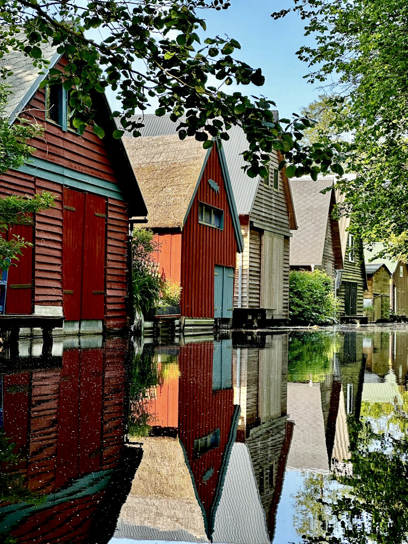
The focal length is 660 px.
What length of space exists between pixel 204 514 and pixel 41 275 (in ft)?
43.9

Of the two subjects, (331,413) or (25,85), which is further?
(25,85)

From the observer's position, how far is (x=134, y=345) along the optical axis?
47.3ft

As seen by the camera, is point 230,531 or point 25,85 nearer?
point 230,531

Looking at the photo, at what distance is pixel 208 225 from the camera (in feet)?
82.7

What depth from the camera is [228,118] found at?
4.57 m

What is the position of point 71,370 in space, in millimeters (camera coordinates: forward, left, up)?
(8406, 1683, -1246)

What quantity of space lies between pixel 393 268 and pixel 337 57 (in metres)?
40.5

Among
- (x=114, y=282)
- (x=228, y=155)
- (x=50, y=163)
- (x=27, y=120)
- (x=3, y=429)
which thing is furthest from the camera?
(x=228, y=155)

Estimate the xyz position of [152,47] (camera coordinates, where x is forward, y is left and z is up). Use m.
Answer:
(4.81, 0.37, 1.63)

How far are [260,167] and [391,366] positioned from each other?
7240mm

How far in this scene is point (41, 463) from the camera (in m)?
3.70

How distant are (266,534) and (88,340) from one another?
13584mm

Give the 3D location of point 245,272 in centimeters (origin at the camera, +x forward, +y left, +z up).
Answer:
(2925, -181, 0)

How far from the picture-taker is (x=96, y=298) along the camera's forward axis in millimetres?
18266

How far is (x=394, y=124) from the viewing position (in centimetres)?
1716

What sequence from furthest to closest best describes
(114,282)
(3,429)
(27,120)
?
(114,282) > (27,120) > (3,429)

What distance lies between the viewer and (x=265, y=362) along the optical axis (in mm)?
10984

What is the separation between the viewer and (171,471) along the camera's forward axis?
12.1 feet

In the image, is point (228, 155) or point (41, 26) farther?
point (228, 155)

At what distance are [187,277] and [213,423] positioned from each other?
60.8 feet

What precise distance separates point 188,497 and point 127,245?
17.1 meters

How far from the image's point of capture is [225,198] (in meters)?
26.9
